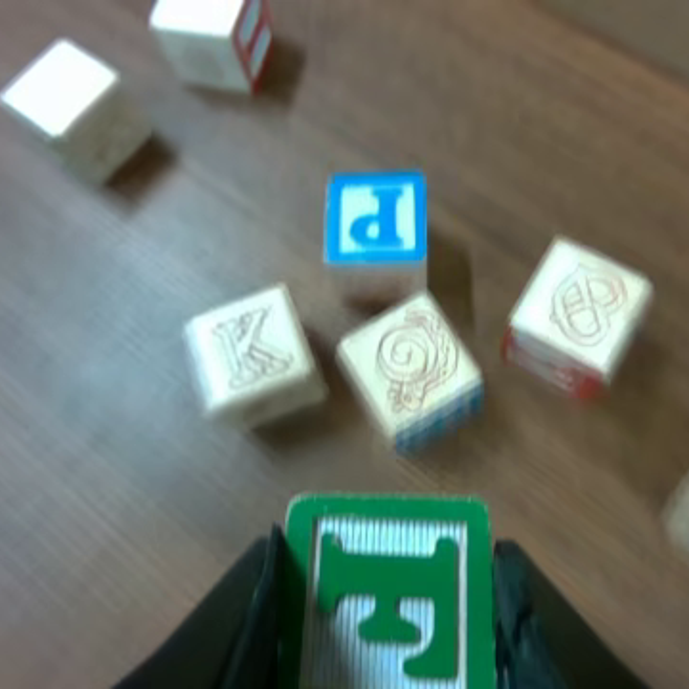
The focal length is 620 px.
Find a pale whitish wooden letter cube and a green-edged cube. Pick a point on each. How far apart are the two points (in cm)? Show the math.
Pale whitish wooden letter cube: pixel (66, 98), depth ~ 20.9 cm
Green-edged cube: pixel (389, 577), depth ~ 8.4 cm
Gap in the image plane ~ 15.9 cm
Depth gap = 20.9 - 8.4 = 12.5 cm
Total distance = sqrt(gap in the image plane**2 + depth gap**2) = sqrt(15.9**2 + 12.5**2) = 20.2 cm
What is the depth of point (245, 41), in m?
0.225
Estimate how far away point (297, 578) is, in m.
0.084
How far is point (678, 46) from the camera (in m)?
0.229
